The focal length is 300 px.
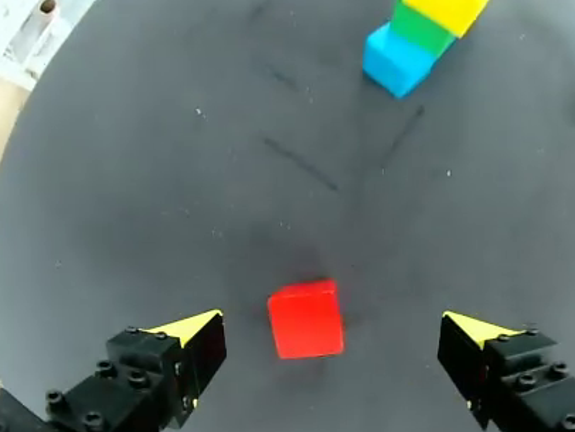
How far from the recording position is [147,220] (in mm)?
174

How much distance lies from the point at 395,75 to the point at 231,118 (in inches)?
3.80

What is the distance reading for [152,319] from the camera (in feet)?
0.557

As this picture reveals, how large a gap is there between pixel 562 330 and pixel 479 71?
0.183 m

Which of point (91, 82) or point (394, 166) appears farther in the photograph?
point (91, 82)

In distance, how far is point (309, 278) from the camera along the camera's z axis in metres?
0.155

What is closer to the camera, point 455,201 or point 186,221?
point 455,201

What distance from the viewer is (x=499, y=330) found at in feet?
0.245

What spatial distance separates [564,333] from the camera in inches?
4.78

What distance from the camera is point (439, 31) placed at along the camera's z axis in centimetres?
10.0

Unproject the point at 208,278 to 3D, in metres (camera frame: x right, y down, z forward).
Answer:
(-0.046, 0.035, 0.165)

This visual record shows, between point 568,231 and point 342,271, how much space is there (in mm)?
152

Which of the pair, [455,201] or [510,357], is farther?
[455,201]

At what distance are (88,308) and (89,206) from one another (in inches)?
2.93

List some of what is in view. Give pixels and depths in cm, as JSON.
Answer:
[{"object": "red cube", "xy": [308, 317], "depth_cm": 12.4}]

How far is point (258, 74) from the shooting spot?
169mm

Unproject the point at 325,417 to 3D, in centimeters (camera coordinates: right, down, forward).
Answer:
(1.8, 12.0, 14.8)

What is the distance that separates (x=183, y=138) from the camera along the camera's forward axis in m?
0.174
